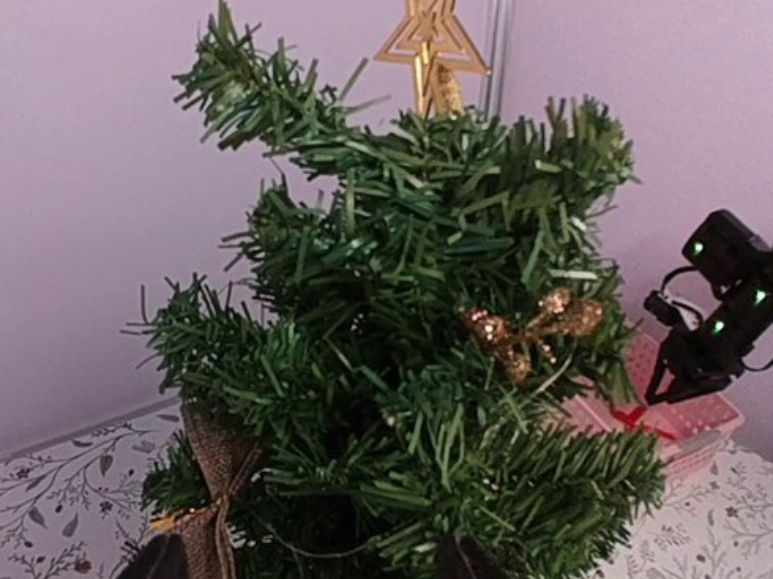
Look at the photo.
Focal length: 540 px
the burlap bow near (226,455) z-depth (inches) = 8.1
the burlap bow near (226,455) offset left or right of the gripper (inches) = left: 1.4
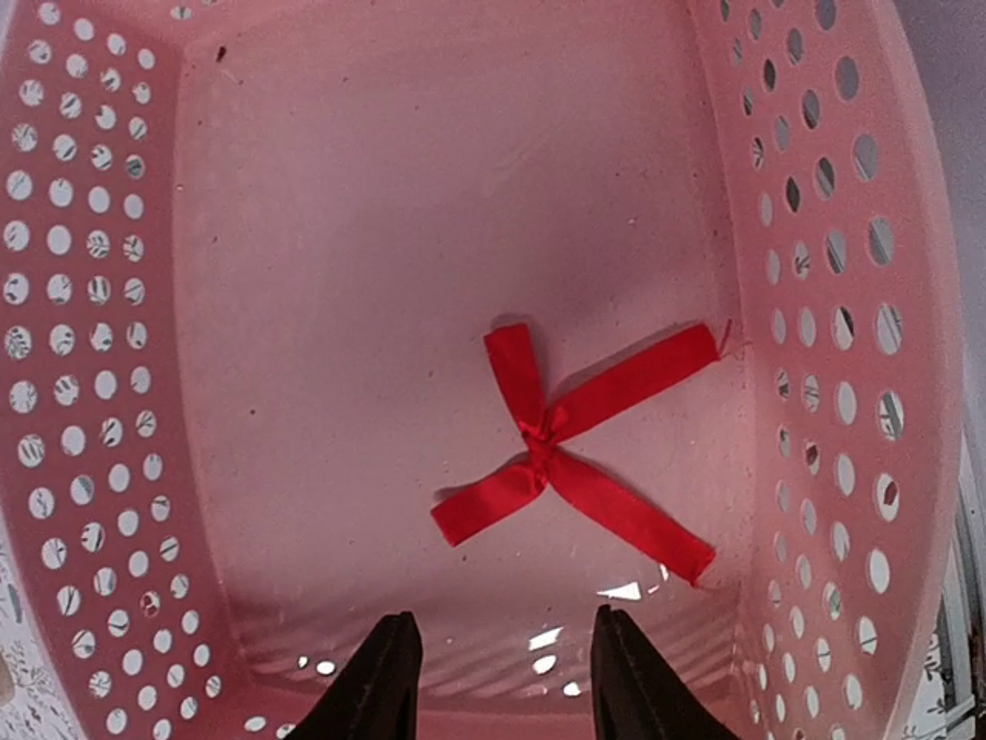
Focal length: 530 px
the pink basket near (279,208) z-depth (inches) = 6.2
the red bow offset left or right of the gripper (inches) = right: 2.0
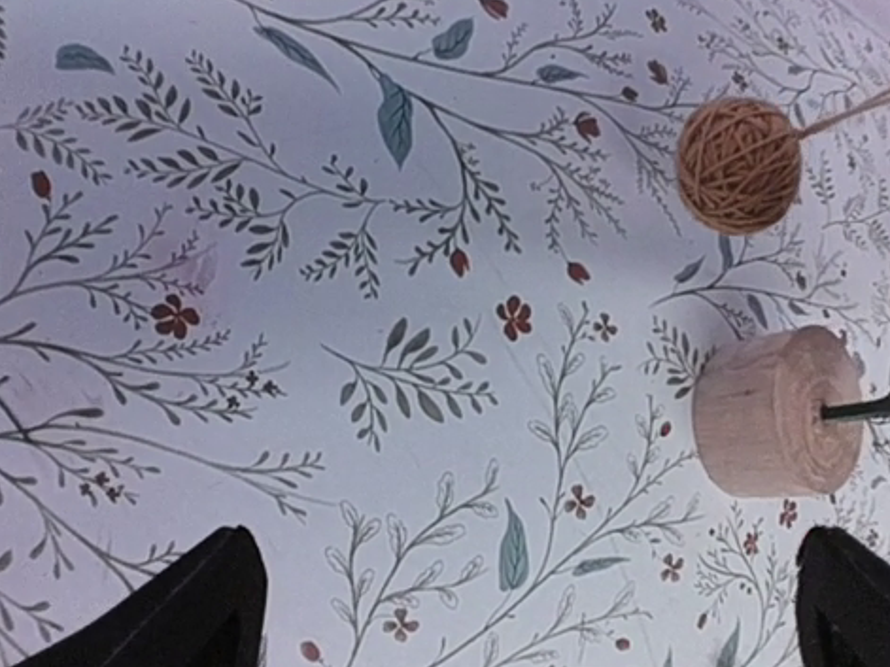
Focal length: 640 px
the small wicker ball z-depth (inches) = 8.7
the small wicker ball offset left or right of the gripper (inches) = right: 3.0
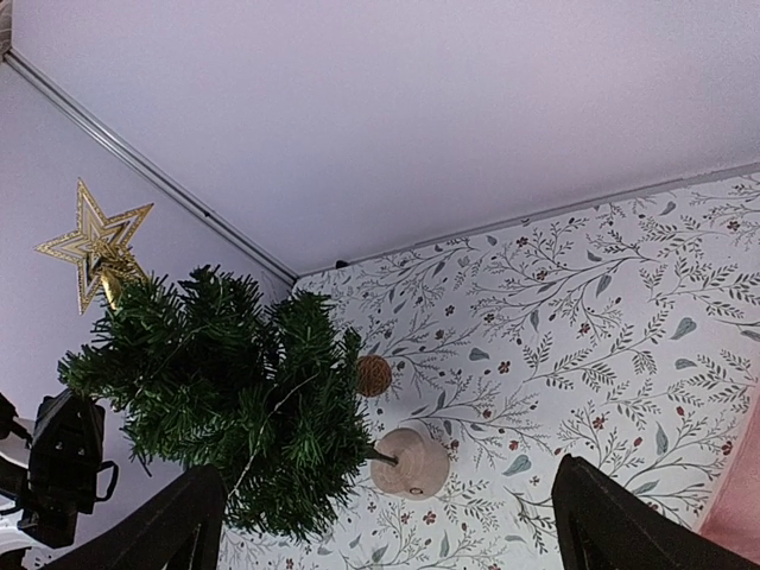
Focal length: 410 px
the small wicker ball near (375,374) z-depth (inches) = 19.8
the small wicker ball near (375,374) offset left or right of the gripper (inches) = left: 0.3
